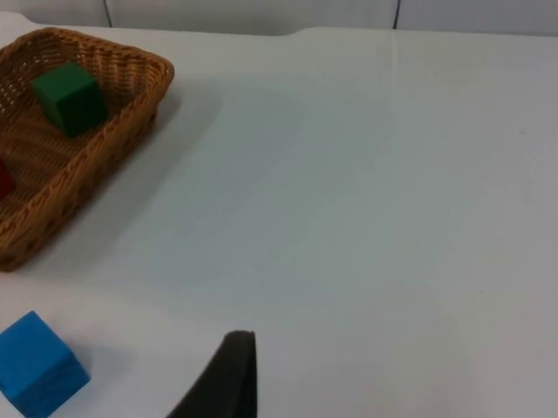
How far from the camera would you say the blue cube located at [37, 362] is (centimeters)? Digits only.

36.5

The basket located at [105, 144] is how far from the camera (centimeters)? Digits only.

48.6

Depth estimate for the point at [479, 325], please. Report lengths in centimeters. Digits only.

43.2

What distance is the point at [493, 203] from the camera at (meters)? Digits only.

0.517

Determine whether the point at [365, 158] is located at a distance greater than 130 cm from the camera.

No

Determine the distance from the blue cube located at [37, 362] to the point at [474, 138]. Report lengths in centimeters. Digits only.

46.9

